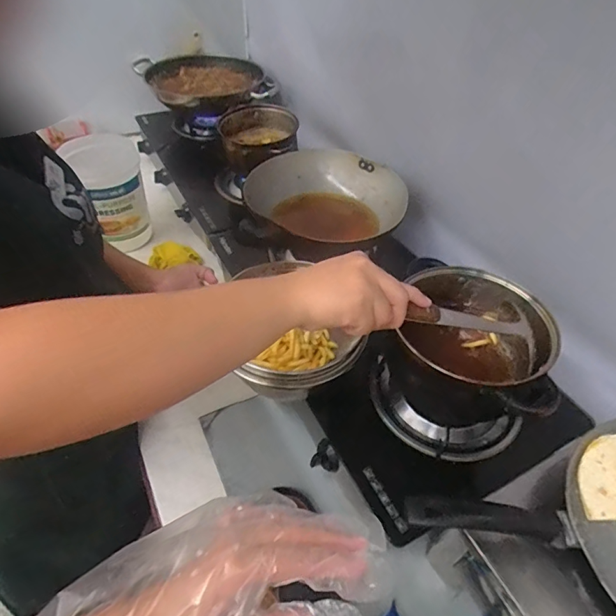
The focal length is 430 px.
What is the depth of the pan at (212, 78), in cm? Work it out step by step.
Opposite edges: (145, 83), (268, 78)
Actual size ≈ 35.2 cm
Apparent size = √((268 - 145)² + (83 - 78)²) = 123 px
Depth = focal length · actual size / apparent size = 430 · 35.2 / 123 = 123.1 cm
